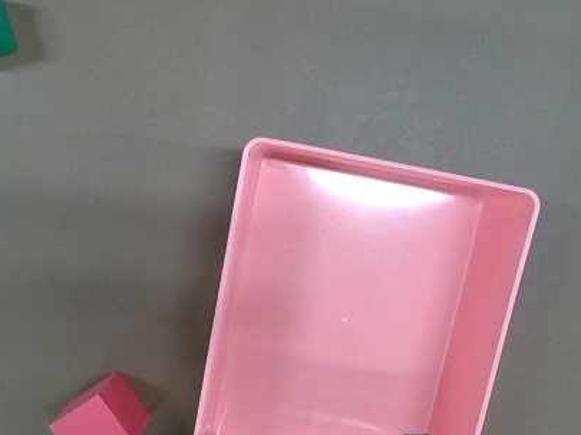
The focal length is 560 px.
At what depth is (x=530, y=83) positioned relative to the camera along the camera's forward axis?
531 mm

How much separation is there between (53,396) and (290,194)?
0.323m

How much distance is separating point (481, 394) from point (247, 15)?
1.306 feet

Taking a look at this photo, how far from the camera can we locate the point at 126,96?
531 mm

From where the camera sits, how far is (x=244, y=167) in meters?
0.438

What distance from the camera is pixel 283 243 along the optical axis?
544 mm

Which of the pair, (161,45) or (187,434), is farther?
(187,434)

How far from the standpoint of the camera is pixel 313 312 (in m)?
0.551

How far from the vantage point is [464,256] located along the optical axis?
546 millimetres

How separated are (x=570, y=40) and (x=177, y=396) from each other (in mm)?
514

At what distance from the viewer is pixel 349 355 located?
21.86 inches

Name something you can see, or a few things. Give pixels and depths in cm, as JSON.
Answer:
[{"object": "red cube", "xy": [101, 419], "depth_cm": 49.9}, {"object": "pink bin", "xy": [502, 313], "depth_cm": 46.0}]

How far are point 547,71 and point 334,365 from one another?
347 millimetres

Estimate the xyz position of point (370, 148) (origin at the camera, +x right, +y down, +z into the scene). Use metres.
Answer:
(0.076, -0.065, 0.537)

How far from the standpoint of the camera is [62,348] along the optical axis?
1.824ft

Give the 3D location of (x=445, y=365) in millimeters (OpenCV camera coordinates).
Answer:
(154, 148, 550)
